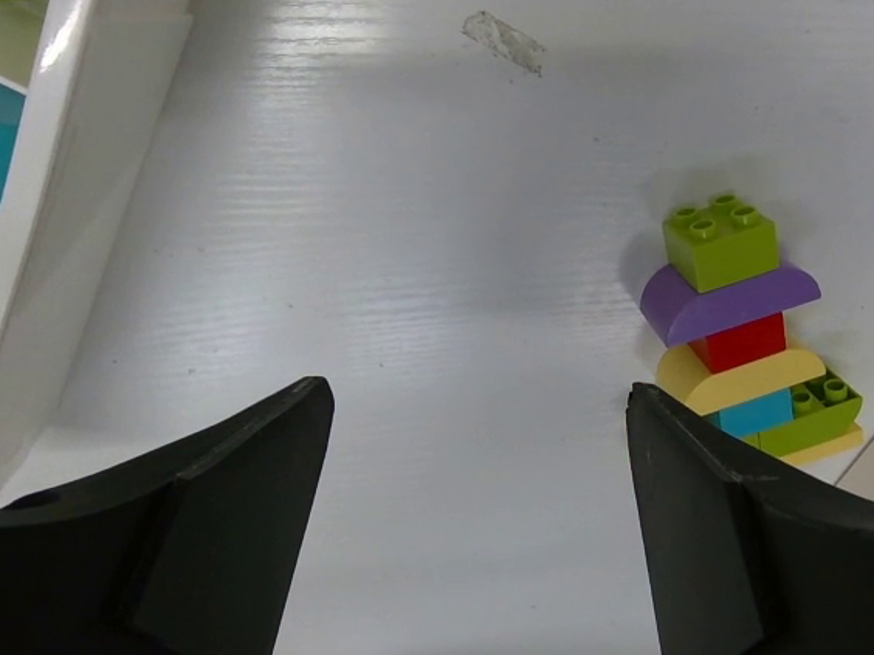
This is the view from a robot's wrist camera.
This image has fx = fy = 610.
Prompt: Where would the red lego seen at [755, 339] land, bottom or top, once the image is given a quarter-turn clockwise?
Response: bottom

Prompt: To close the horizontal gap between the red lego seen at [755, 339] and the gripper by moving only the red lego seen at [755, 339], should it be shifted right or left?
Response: left

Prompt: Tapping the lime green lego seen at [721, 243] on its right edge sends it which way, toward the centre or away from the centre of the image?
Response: toward the centre

